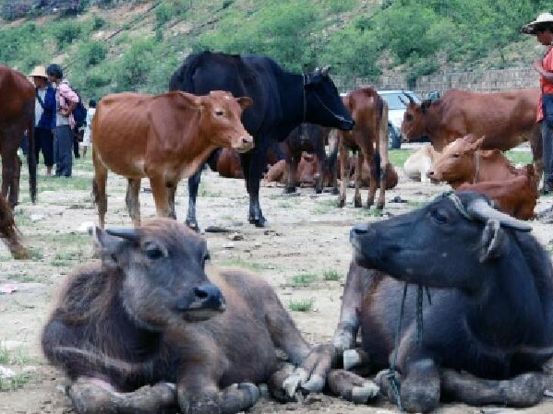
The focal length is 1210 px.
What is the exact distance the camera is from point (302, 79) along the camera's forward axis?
16204mm

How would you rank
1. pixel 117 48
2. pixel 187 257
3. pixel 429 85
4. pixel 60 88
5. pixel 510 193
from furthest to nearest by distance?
1. pixel 117 48
2. pixel 429 85
3. pixel 60 88
4. pixel 510 193
5. pixel 187 257

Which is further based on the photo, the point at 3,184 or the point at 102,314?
the point at 3,184

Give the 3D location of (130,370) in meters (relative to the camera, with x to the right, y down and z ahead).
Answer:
(-0.66, 0.74, 5.48)

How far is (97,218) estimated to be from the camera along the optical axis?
1441cm

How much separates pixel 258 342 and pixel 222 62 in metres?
8.77

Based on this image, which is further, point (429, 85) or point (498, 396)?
point (429, 85)

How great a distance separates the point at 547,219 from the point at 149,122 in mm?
4895

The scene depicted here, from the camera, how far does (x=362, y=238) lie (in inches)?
217

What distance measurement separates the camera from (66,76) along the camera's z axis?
6904cm

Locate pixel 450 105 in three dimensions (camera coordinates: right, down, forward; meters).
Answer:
(2.83, -1.65, 19.53)

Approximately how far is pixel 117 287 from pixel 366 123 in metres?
12.4

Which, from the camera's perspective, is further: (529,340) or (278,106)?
(278,106)

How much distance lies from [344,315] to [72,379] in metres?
1.68

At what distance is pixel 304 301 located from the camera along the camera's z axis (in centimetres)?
824

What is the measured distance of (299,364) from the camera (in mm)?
6231

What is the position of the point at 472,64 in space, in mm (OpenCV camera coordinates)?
(7590, -5551, 46680)

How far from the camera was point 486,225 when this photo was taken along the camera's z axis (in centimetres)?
550

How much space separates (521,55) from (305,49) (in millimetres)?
12381

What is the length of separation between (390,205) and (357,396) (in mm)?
11711

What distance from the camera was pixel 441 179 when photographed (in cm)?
1307

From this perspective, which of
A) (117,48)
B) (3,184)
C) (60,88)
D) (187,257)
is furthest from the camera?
(117,48)

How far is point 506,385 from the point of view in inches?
219
